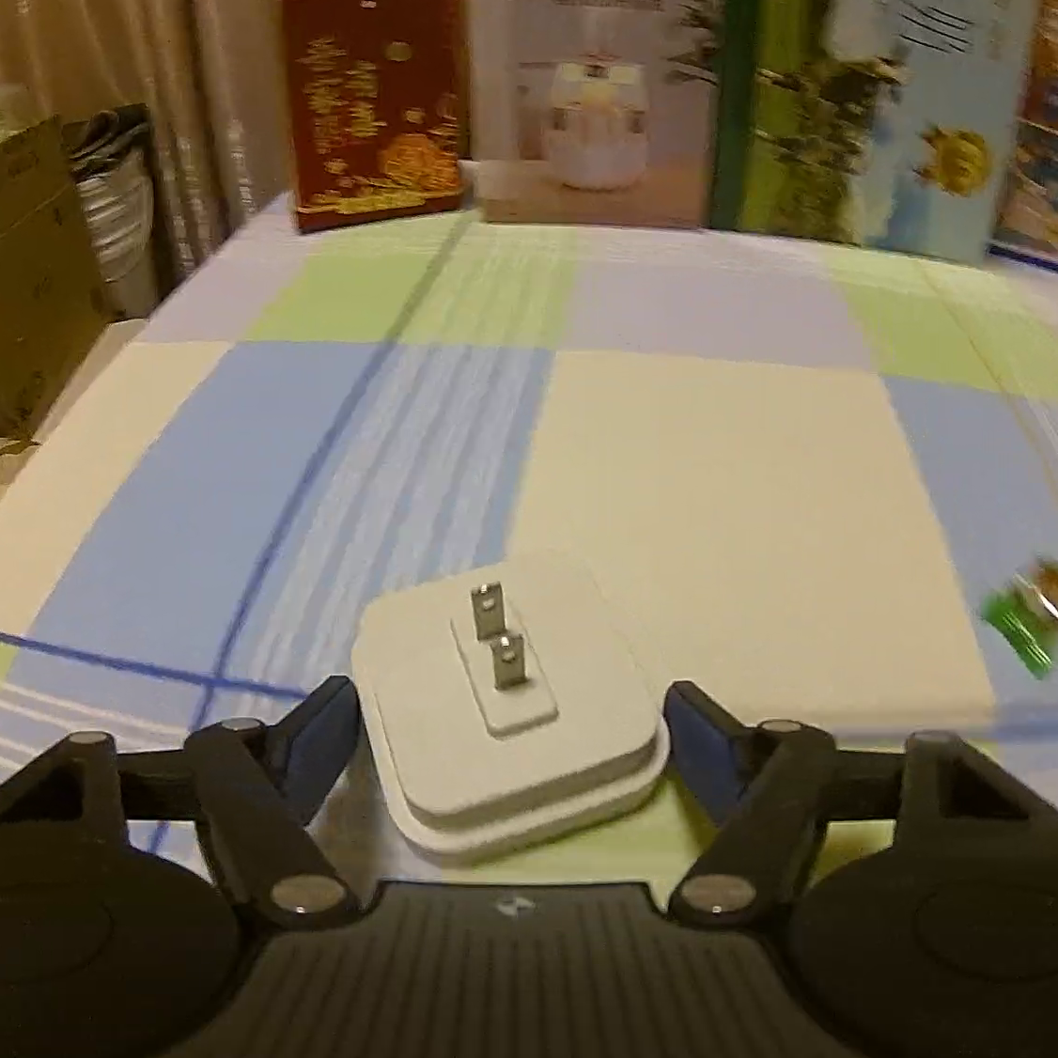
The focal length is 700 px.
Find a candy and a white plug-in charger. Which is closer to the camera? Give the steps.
Candy: at (1031, 623), depth ≈ 17.1 cm
White plug-in charger: at (533, 773), depth ≈ 12.7 cm
Compare the depths: 12.7 < 17.1
Answer: white plug-in charger
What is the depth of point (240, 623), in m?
0.19
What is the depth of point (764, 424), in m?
0.25
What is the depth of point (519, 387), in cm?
27.2
